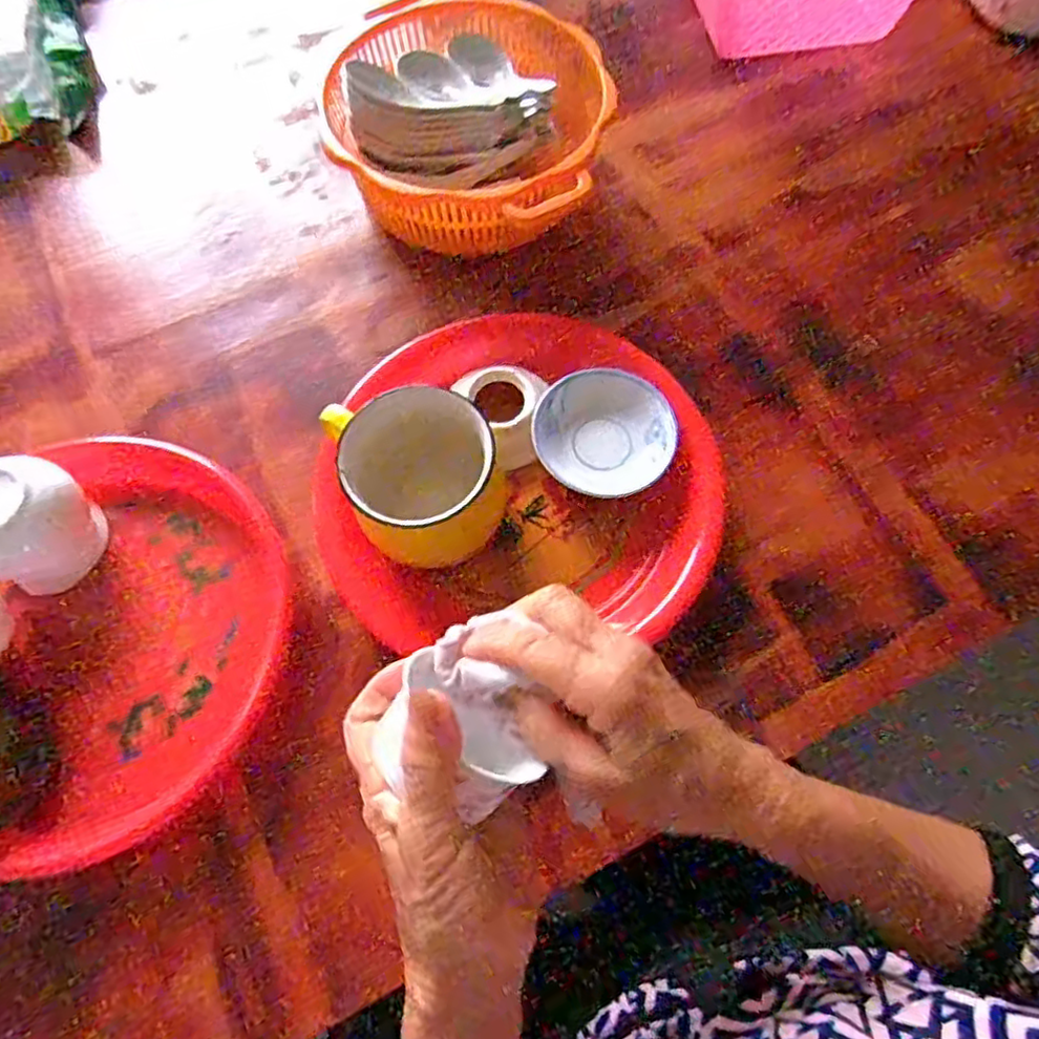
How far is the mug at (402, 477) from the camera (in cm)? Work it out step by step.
Endpoints: (396, 388), (447, 567)
True size ~ 11.6 cm
Size in pixels = sqrt((447 - 396)**2 + (567 - 388)**2) = 186 px
Focal length ~ 700 px
Distance from the camera = focal length * true size / size in pixels = 700 * 11.6 / 186 = 43.7 cm
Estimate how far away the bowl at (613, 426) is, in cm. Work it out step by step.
Endpoints: (531, 433), (679, 433)
True size ~ 10.0 cm
Size in pixels = 679 - 531 = 148 px
Distance from the camera = focal length * true size / size in pixels = 700 * 10.0 / 148 = 47.3 cm
